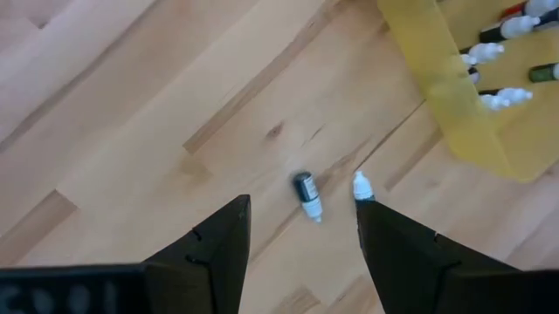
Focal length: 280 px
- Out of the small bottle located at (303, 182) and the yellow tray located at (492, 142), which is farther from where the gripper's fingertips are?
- the yellow tray
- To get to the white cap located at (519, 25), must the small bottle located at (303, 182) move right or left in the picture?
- right
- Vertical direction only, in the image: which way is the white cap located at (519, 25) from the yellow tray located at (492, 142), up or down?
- up
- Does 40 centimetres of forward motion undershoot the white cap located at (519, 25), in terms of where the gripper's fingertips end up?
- no
